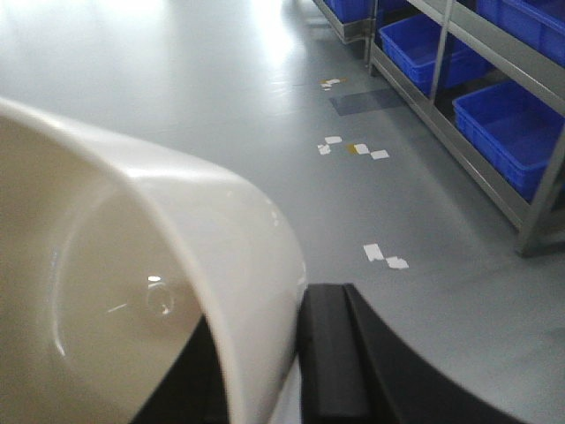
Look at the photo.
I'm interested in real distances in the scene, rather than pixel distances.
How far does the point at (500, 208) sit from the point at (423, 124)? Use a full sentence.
Measured point to point, the point at (423, 124) and the point at (500, 208) are 2.1ft apart.

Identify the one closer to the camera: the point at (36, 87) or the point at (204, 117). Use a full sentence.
Of the point at (36, 87) and the point at (204, 117), the camera is closer to the point at (204, 117).

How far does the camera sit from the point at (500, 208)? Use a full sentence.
The photo places the point at (500, 208) at a depth of 4.5ft.

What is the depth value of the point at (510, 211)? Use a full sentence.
In this image, the depth of the point at (510, 211) is roughly 4.4ft.

